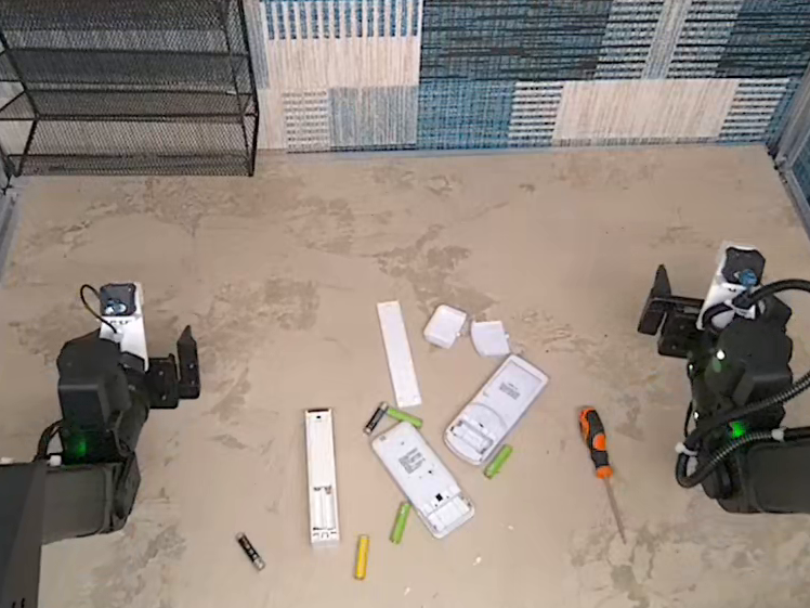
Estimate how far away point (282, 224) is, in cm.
116.2
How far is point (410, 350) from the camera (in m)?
1.017
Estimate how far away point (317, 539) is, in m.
0.854
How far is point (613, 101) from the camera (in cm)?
123.5
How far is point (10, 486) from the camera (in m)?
0.494
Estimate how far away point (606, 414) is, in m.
0.981
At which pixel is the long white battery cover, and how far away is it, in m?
(393, 322), 1.052 m
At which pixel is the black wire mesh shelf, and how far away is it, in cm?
(76, 50), 112.2 cm
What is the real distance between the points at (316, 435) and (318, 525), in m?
0.101
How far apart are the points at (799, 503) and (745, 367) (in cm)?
12.1
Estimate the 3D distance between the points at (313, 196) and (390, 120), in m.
0.172
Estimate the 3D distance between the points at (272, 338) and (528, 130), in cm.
52.4
